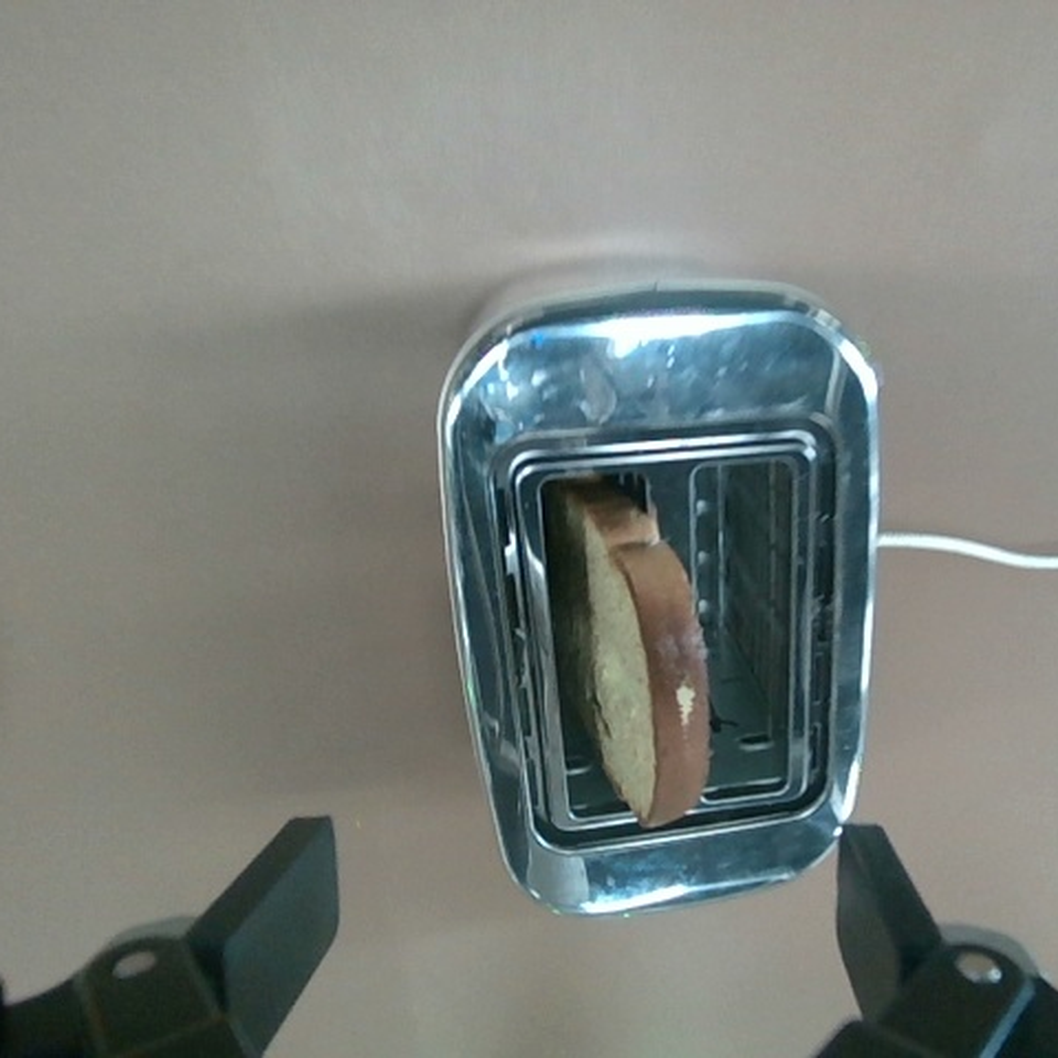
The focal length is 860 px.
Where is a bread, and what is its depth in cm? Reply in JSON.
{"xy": [631, 651], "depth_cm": 27.0}
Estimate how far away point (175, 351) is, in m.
0.421
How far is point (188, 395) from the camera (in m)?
0.429
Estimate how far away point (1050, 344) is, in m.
0.492
